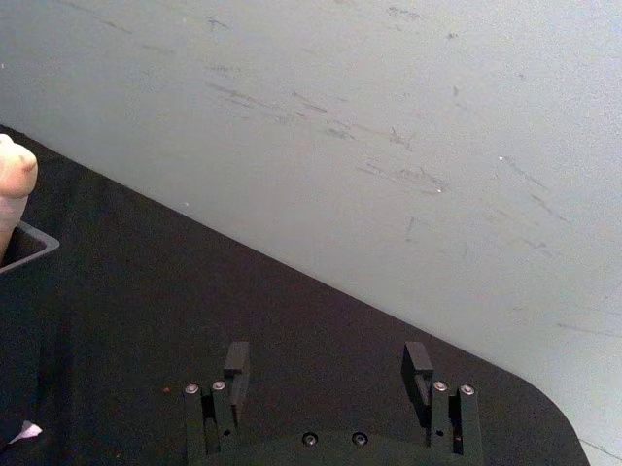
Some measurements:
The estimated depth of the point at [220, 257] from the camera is 41.8 cm.
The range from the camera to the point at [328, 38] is 36.4 cm.
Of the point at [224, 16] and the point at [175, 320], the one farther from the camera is the point at [224, 16].
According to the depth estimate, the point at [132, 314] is 31.3 cm from the camera.
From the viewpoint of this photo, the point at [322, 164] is 41.0 cm away.
